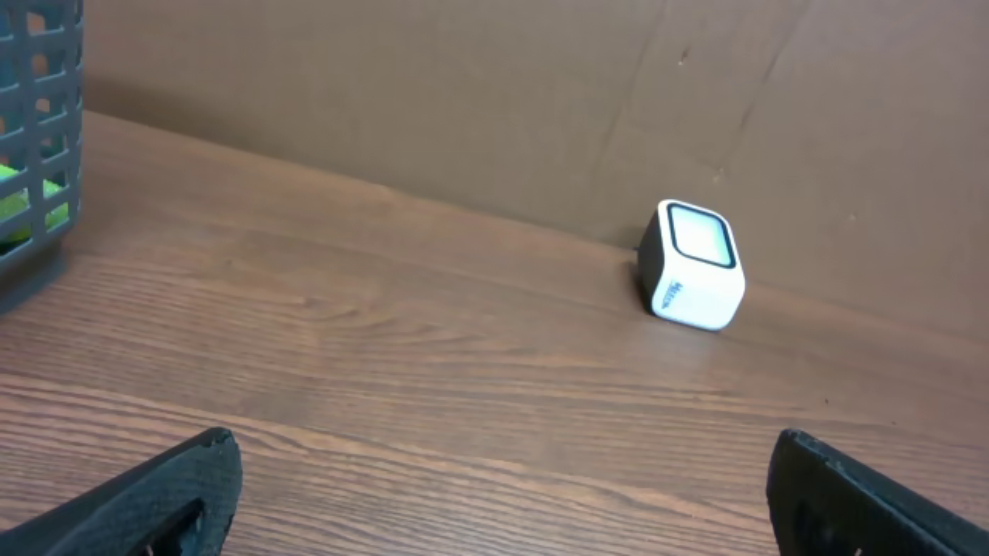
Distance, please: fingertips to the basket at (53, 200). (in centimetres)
34.5
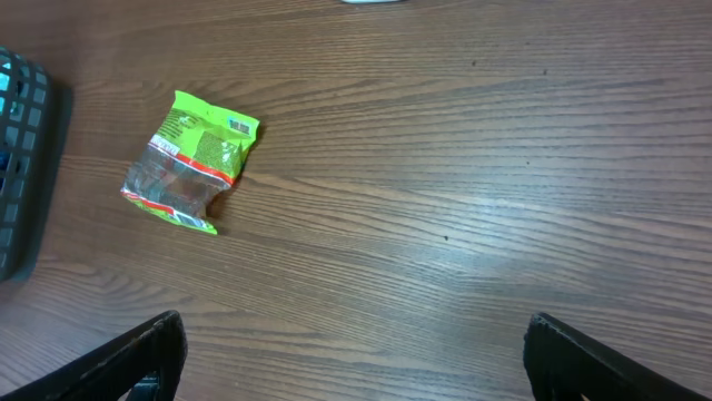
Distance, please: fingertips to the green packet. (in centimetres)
41.4
